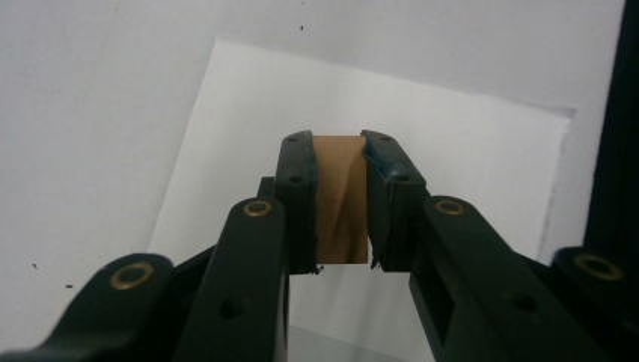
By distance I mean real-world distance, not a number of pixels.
- how far the point at [386, 50] from the point at [205, 266]
Tell me briefly.
- It comes to 110 mm.
- how far the point at [486, 130] from the point at [570, 113]
Tell me briefly.
- It comes to 33 mm.
- how far the point at [532, 257] from the point at [184, 258]
Tell me briefly.
- It comes to 135 mm.
